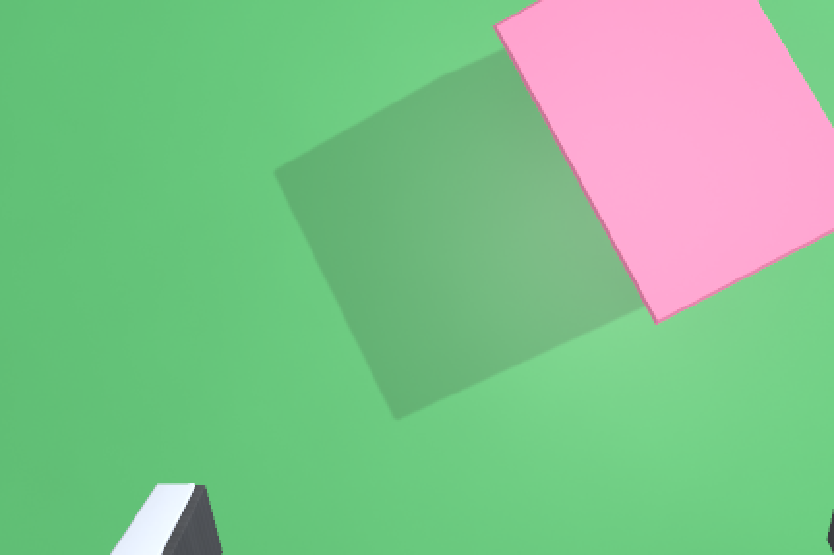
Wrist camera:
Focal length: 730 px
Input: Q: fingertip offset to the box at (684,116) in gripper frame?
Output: right: 1.3 in; up: 2.0 in; forward: 2.1 in
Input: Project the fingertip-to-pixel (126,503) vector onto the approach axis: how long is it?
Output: approx. 2.3 in
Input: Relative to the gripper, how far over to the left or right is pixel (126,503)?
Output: left: 4.2 in
